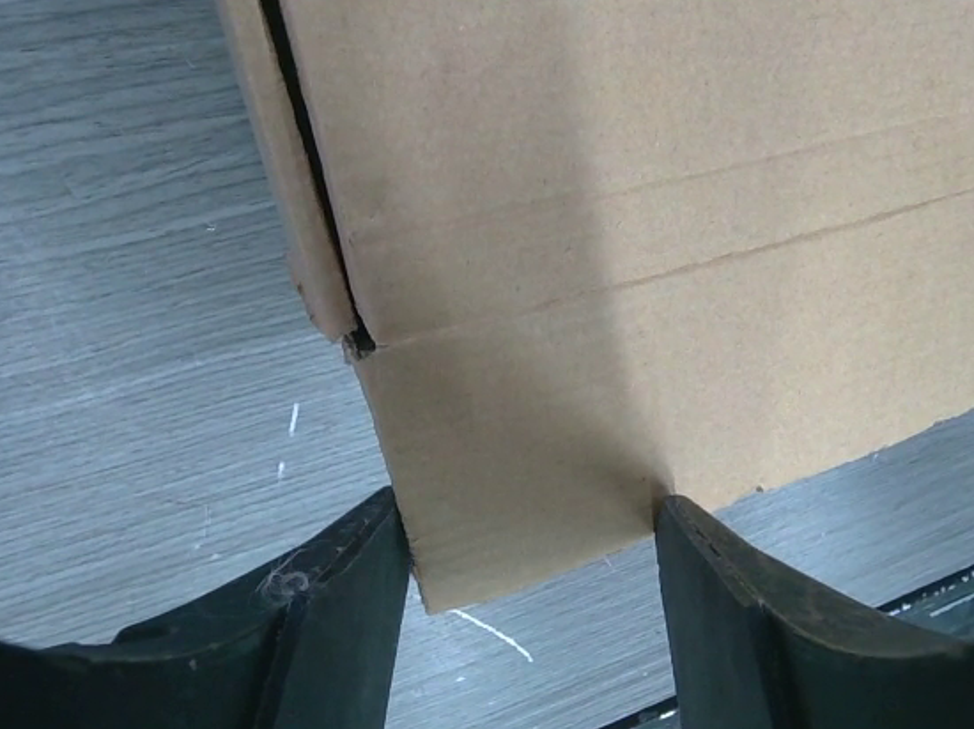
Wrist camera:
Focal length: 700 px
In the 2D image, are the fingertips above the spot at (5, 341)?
no
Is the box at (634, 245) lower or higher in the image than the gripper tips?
higher
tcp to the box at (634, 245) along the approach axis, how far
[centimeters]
1.7 cm
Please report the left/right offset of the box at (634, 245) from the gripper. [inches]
right: 0.7 in
